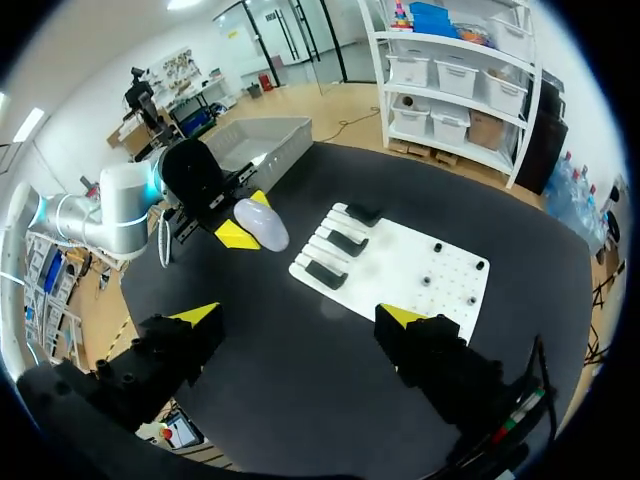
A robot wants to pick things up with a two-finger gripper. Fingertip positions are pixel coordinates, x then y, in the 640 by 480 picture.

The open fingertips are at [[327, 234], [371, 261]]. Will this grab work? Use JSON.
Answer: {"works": true}

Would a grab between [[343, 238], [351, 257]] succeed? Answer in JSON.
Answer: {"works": false, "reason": "too_narrow"}

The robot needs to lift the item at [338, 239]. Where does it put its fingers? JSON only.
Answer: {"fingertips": [[341, 258], [354, 237]]}

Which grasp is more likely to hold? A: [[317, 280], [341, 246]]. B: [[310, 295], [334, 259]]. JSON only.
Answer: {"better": "B", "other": "blocked"}

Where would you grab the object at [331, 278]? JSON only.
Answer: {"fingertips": [[320, 291], [335, 267]]}

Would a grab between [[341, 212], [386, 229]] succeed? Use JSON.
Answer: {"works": true}

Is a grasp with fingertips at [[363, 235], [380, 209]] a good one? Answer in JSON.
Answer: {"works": true}

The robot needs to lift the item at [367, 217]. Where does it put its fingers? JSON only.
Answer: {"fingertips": [[343, 208], [386, 231]]}

